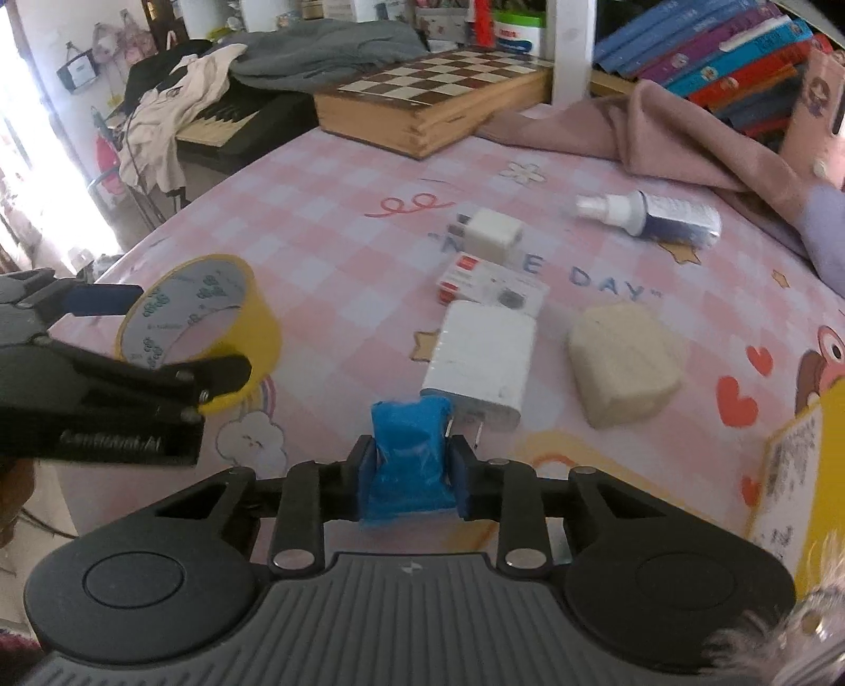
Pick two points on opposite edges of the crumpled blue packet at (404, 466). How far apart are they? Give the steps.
Actual size ≈ 3.9 cm
Edge pixels: (402, 402), (407, 515)
Apparent size = √((407 - 402)² + (515 - 402)²) = 113 px
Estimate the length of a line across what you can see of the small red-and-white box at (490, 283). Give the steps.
Actual size ≈ 5.7 cm
Edge pixels: (441, 275), (547, 294)
Apparent size = √((547 - 441)² + (294 - 275)²) = 108 px
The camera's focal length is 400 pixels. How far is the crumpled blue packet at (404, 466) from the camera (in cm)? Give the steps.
Depth = focal length × actual size / apparent size = 400 × 3.9 / 113 = 13.8 cm
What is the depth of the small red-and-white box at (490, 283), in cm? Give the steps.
Depth = focal length × actual size / apparent size = 400 × 5.7 / 108 = 21.1 cm
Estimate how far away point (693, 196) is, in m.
0.266
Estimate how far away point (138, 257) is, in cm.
28.6
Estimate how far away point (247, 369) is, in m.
0.176
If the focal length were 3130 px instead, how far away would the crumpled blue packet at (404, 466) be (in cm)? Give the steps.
Depth = focal length × actual size / apparent size = 3130 × 3.9 / 113 = 108.0 cm
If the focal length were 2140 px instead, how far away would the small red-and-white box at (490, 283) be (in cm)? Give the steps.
Depth = focal length × actual size / apparent size = 2140 × 5.7 / 108 = 112.9 cm
